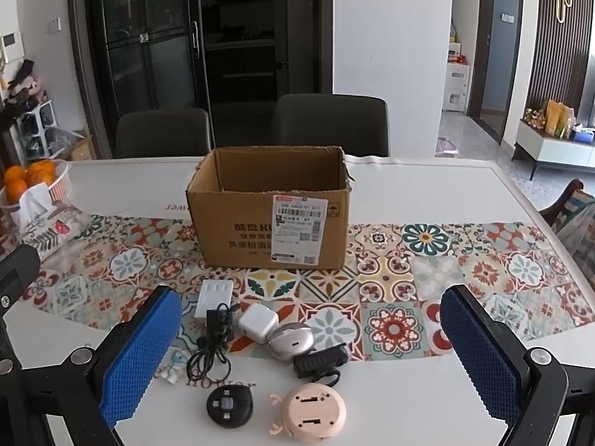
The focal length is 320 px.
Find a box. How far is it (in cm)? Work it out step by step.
Location: (263, 206)
Edges: (188, 205), (348, 208)
Span in pixels = sqrt((348 - 188)**2 + (208 - 205)**2) = 160 px
True span ~ 23.6 cm
Depth = focal length * true span / span in pixels = 320 * 23.6 / 160 = 47.2 cm
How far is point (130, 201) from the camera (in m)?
0.707
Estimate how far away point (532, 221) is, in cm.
61.2
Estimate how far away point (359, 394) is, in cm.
34.0
